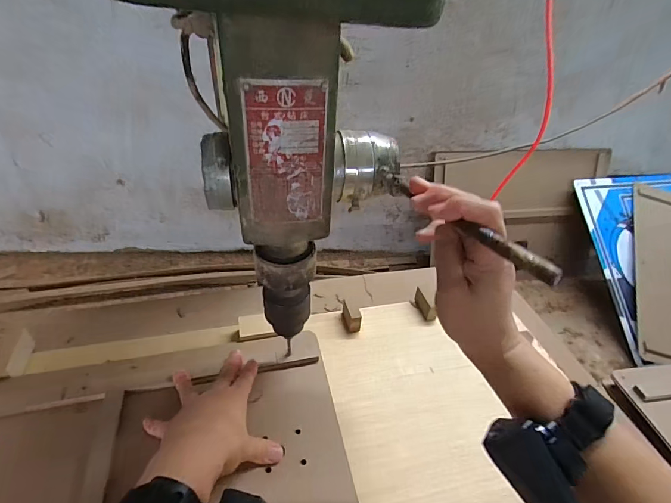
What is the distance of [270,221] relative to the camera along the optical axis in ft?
1.04

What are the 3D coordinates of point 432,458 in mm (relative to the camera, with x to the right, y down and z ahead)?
(108, 229, 423)

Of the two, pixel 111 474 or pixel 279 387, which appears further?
pixel 279 387

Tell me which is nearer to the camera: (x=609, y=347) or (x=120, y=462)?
(x=120, y=462)

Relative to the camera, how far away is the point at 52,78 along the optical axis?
3.287ft

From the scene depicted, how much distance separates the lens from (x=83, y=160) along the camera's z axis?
3.672 ft

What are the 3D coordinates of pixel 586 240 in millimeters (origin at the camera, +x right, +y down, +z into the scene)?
(781, -34, 1195)

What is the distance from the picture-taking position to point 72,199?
1.18 m

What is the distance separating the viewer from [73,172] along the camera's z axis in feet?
3.73

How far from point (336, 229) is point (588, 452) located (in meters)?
1.12

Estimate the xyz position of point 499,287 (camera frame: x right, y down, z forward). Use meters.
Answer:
(0.119, 0.026, 0.279)

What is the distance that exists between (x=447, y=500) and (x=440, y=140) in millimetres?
988

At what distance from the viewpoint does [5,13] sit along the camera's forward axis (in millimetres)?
910

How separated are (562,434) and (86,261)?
1415mm

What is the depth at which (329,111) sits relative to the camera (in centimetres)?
27.6

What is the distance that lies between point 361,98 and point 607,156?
78.5 centimetres

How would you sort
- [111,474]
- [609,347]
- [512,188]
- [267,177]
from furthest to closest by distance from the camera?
[512,188] > [609,347] > [111,474] > [267,177]

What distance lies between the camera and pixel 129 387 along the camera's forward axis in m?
0.43

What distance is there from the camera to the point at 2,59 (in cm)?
96.8

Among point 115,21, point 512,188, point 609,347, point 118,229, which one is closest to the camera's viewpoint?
point 115,21

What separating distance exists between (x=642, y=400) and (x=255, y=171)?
2.021ft

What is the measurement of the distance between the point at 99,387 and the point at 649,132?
150.7cm
